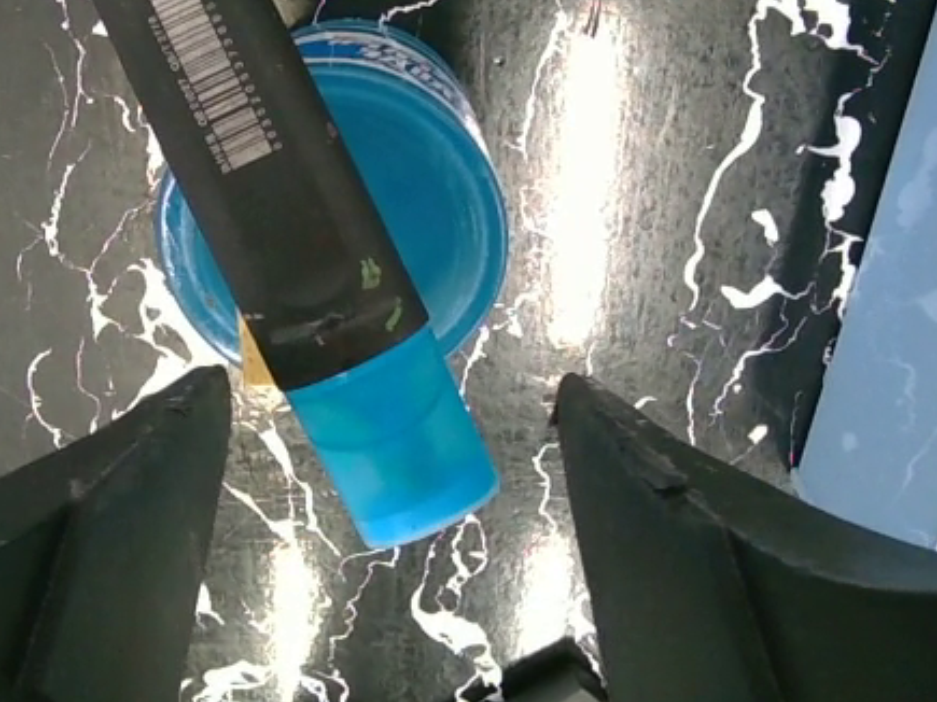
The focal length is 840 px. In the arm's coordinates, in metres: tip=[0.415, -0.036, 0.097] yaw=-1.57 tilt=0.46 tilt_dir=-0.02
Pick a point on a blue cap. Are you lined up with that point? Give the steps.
Blue cap: at (397, 442)
Spot straight below the gripper: (395, 381)
Offset right in the image: about 0.000 m
Offset up in the image: about -0.005 m
Image right, in the arm's axes = (cos(yaw), sin(yaw)) = (cos(-1.57), sin(-1.57)) = (0.001, -1.000)
Image up, in the arm's axes = (-sin(yaw), cos(yaw)) = (1.000, 0.001)
Move = offset right * image right + offset up * image up = 0.000 * (0.001, -1.000) + (-0.005) * (1.000, 0.001) = (-0.005, 0.000) m
New position = tip + move = (0.415, -0.036) + (-0.005, 0.000) = (0.410, -0.036) m
Distance to move = sqrt((-0.005)^2 + 0.000^2) = 0.005 m
Lined up (within 0.02 m)? 0.005 < 0.02, so yes
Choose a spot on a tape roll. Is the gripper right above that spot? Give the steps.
Tape roll: at (436, 147)
Spot straight below the gripper: (395, 381)
Offset right in the image: about 0.007 m
Offset up in the image: about 0.039 m
Image right, in the arm's axes = (cos(yaw), sin(yaw)) = (cos(-1.57), sin(-1.57)) = (0.001, -1.000)
Image up, in the arm's axes = (-sin(yaw), cos(yaw)) = (1.000, 0.001)
Move = offset right * image right + offset up * image up = 0.007 * (0.001, -1.000) + 0.039 * (1.000, 0.001) = (0.039, -0.007) m
New position = tip + move = (0.415, -0.036) + (0.039, -0.007) = (0.454, -0.043) m
Distance to move = sqrt(0.039^2 + (-0.007)^2) = 0.040 m
Lined up (within 0.02 m)? 0.040 >= 0.02, so no
